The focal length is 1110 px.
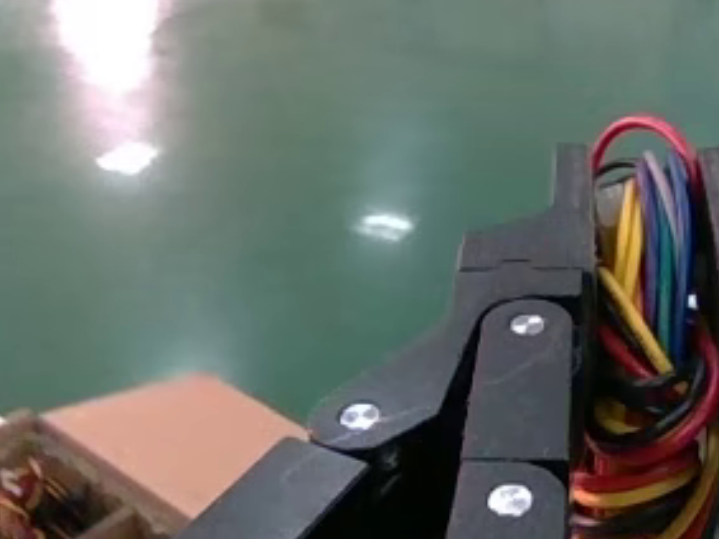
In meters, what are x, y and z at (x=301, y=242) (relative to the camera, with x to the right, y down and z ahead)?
(-0.125, -0.067, 2.673)

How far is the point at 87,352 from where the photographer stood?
7.707 ft

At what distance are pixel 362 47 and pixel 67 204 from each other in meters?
1.234

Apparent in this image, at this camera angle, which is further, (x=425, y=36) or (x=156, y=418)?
(x=425, y=36)

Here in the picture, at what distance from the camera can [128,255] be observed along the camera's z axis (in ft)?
8.721

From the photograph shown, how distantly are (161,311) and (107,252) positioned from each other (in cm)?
28.6

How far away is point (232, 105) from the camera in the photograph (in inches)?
131.22

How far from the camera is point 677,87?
3.338 metres

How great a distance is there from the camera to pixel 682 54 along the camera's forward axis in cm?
355.6

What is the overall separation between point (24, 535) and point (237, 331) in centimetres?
170.8

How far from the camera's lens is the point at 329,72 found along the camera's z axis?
3540 millimetres

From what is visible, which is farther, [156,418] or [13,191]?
[13,191]

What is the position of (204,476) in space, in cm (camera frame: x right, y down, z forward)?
(-8.9, 12.4, 71.6)

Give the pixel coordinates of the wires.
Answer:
(651, 418)

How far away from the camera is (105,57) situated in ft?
12.037

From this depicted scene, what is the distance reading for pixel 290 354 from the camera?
230.2 centimetres

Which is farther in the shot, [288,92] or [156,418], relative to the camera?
[288,92]

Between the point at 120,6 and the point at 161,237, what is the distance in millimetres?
1645
